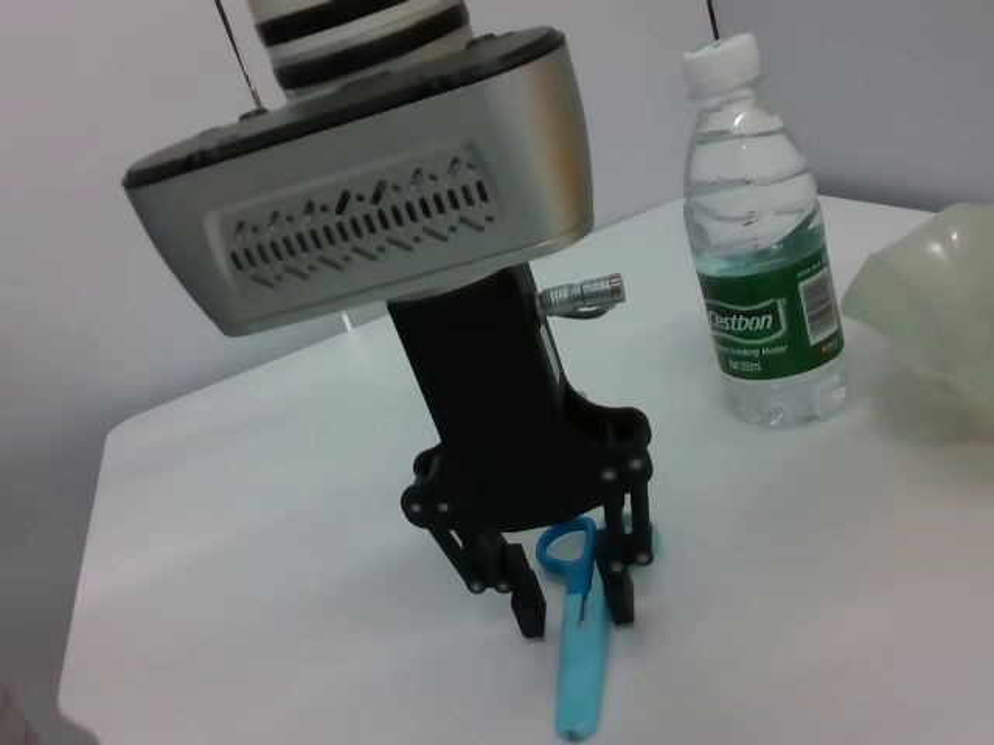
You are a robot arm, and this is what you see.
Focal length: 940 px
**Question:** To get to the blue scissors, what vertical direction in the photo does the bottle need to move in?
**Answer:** Down.

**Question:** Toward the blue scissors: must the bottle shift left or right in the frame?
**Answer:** Left.

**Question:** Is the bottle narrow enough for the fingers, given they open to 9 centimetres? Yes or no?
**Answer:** Yes.

